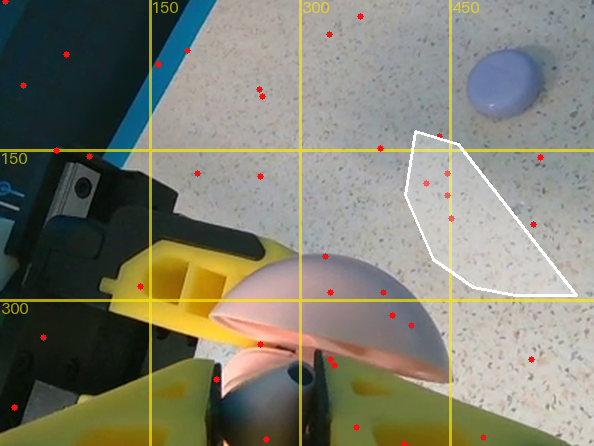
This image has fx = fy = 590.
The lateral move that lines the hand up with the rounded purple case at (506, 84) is 6.5 inches right.
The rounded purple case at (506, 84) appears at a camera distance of 15.5 inches.
